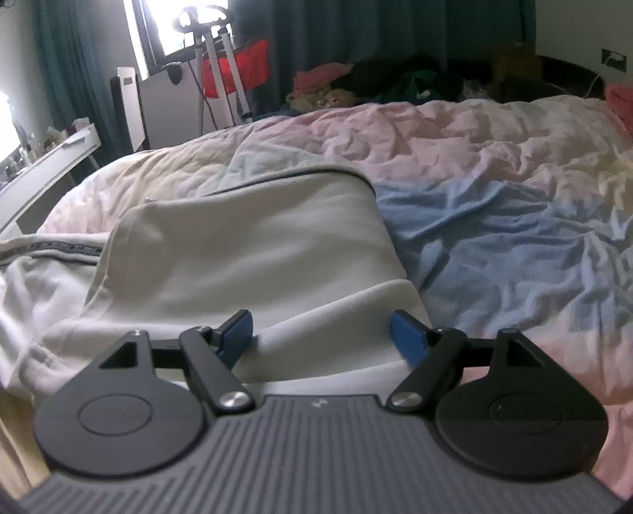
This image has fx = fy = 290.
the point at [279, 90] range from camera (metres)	1.289
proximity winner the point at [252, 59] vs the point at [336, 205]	point at [336, 205]
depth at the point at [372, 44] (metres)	1.165
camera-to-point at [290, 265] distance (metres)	0.189
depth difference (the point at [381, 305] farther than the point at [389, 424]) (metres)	0.093
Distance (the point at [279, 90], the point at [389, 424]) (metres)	1.499
